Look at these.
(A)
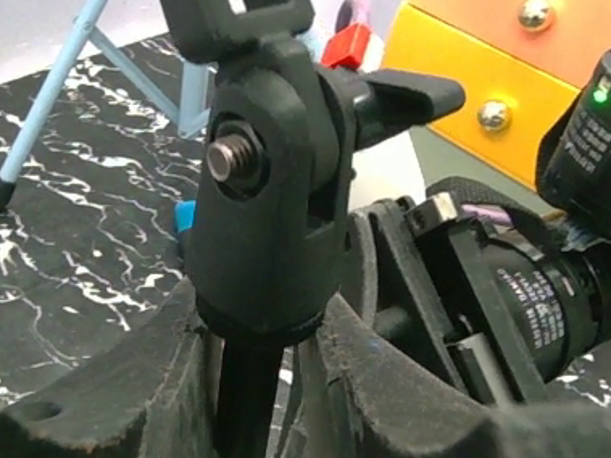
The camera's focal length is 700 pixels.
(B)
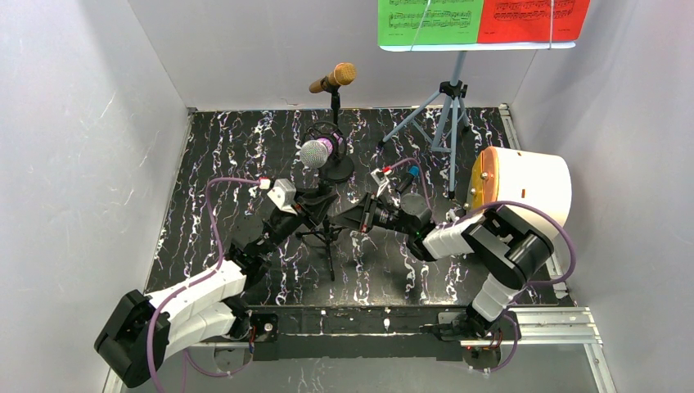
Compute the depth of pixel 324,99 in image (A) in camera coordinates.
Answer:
Roughly 9 cm.
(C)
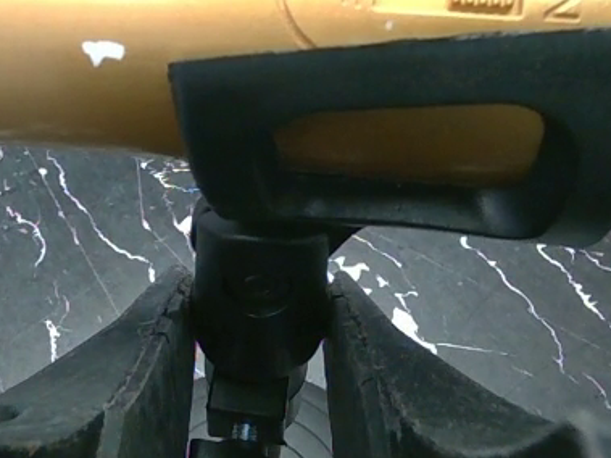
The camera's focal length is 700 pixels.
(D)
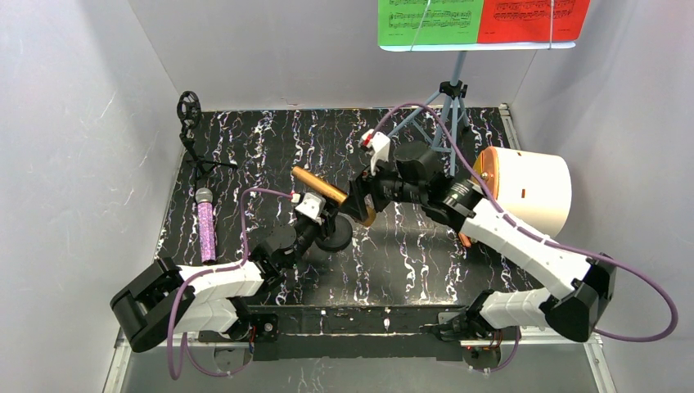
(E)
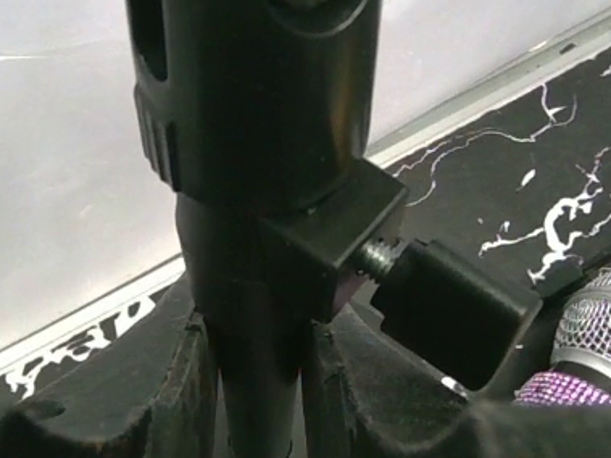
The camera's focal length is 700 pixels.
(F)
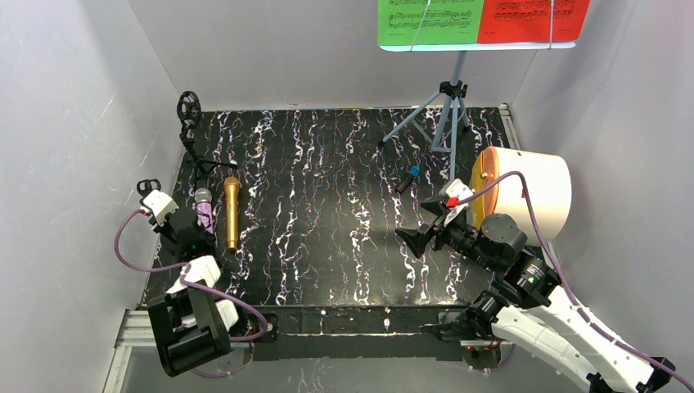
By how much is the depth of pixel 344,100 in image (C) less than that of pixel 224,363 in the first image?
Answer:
4 cm.
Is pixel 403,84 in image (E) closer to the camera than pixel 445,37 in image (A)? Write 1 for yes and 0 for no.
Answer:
1
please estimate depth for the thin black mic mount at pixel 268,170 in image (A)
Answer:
Roughly 9 cm.
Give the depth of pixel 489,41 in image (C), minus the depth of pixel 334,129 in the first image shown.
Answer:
-3 cm.
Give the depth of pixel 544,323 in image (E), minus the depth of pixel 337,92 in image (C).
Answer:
21 cm.
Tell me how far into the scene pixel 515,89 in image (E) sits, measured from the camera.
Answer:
Roughly 33 cm.
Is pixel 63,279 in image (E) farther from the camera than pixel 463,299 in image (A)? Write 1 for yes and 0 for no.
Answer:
1
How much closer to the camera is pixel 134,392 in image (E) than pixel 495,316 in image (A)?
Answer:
14 cm.
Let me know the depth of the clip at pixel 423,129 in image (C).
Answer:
Roughly 7 cm.
